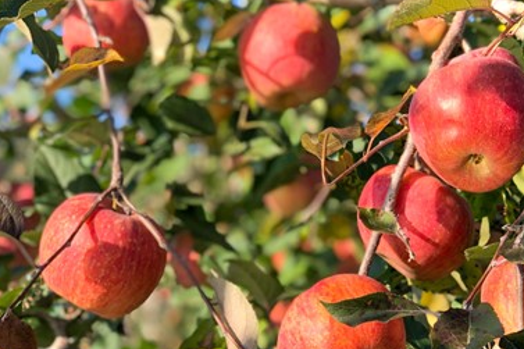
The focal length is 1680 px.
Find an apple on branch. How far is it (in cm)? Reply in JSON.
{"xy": [476, 120], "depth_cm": 99.2}
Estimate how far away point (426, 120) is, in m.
1.01
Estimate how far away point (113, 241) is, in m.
1.14
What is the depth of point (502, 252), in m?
0.96
